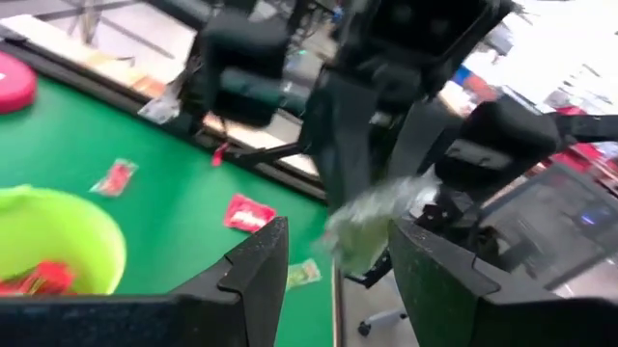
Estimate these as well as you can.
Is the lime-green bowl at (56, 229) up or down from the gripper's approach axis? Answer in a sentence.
For pointing at the lime-green bowl at (56, 229), the required vertical shift in the gripper frame is down.
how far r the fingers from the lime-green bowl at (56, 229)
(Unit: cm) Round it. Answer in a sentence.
The lime-green bowl at (56, 229) lies roughly 33 centimeters from the fingertips.
